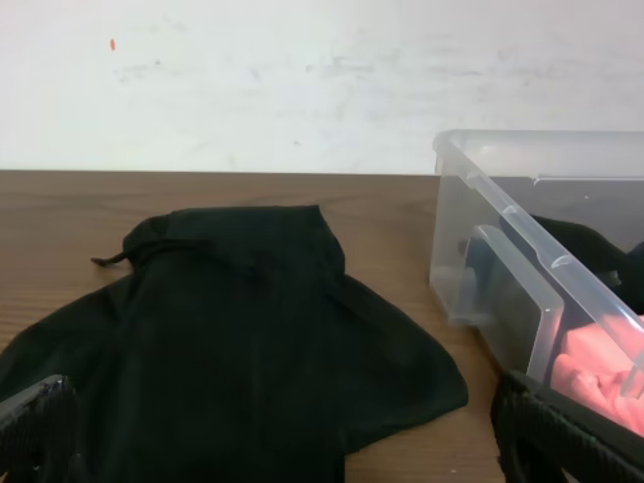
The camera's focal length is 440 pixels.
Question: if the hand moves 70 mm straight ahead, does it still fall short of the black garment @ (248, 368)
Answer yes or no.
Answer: Yes

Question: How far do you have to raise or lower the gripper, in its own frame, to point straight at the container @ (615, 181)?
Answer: 46 mm down

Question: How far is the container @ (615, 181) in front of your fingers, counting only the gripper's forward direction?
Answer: 293 mm

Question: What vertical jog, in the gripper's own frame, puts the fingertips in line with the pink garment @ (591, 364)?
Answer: 75 mm down

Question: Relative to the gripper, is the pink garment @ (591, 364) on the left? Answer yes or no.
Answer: No

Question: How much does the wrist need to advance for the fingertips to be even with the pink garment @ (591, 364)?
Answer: 95 mm

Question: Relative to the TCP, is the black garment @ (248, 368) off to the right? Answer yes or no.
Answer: No

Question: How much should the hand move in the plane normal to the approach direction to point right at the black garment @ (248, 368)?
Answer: 17 mm left and 126 mm down

